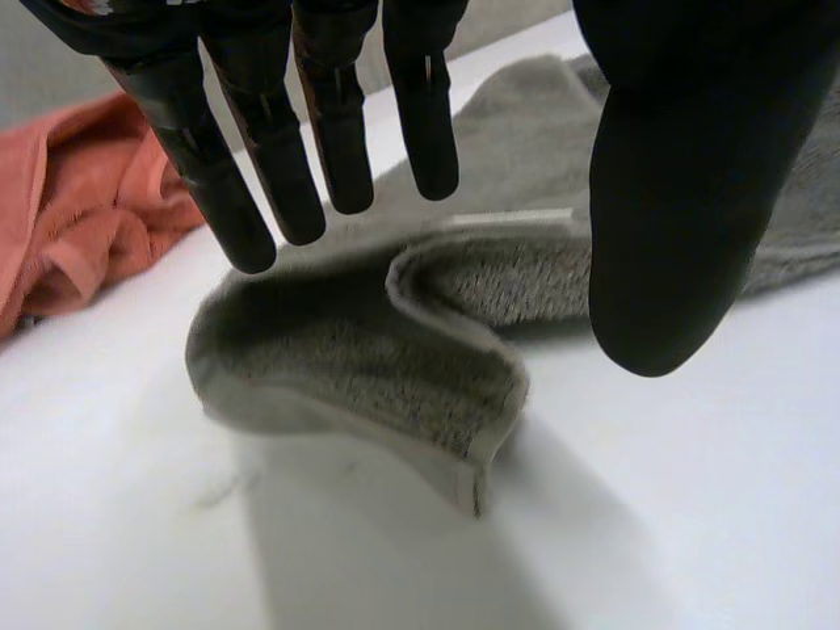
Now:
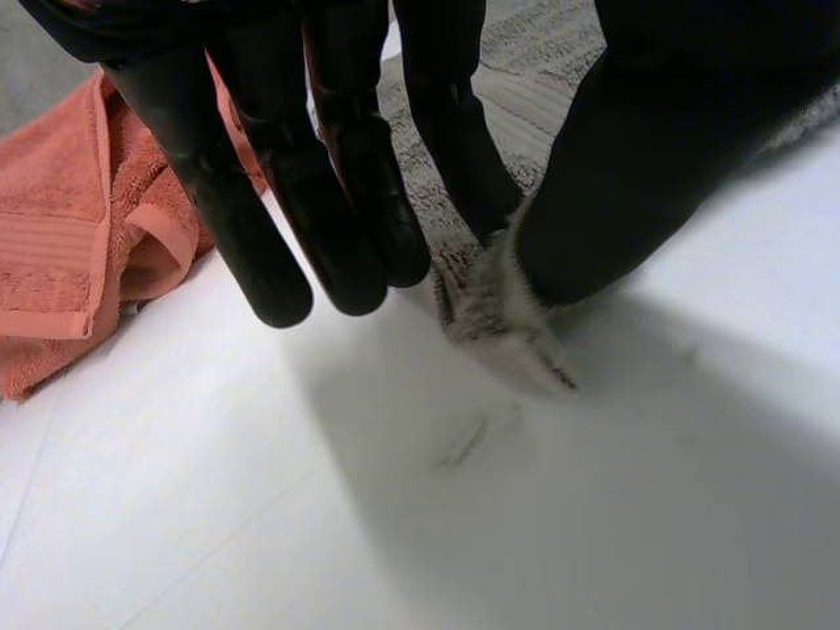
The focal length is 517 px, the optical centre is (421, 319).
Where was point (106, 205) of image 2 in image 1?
[28, 233]
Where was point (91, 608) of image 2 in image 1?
out of view
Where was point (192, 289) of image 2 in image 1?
[90, 315]
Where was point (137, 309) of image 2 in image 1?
[33, 322]
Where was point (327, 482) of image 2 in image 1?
[130, 503]
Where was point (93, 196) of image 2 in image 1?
[18, 222]
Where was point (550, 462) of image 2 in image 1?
[256, 515]
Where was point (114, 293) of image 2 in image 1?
[16, 306]
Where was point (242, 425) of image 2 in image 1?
[87, 449]
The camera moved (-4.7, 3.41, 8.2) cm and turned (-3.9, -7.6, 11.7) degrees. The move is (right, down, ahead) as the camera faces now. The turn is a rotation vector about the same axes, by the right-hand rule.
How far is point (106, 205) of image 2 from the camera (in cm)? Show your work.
Match in image 1: (28, 233)
Lens distortion: small
Corrected for the turn = (28, 233) rotated by (3.9, 7.6, -11.7) degrees = (112, 275)
Disparity in y = 275 − 205 = 70 px
Pixels from centre = 275 − 319 = -44 px
Depth = (focal length × move down − pixels from centre × move ahead) ÷ disparity = (517 × 3.41 − (-44) × 8.2) ÷ 70 = (1762.97 − (-360.8)) ÷ 70 = 2123.77 ÷ 70 = 30.3 cm
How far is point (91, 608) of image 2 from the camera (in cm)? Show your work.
Match in image 1: out of view, so can't triangulate
Depth ≈ 16.0 cm
